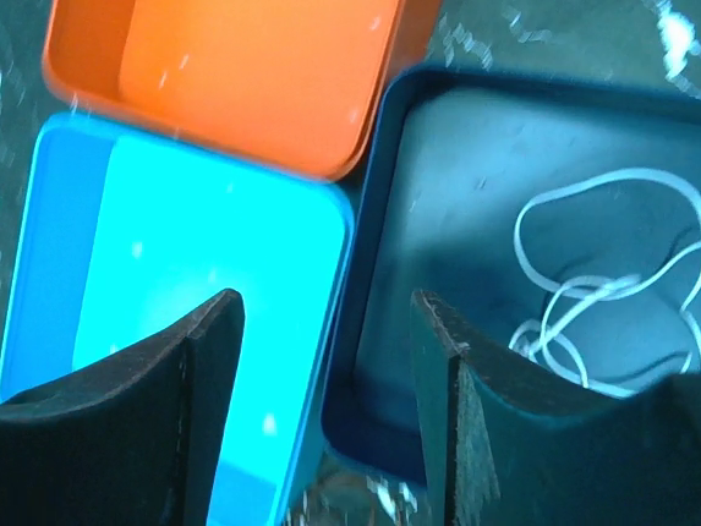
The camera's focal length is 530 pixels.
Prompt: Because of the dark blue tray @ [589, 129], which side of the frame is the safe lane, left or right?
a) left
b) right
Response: a

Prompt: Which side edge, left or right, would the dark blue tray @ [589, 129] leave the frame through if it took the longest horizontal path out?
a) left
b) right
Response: a

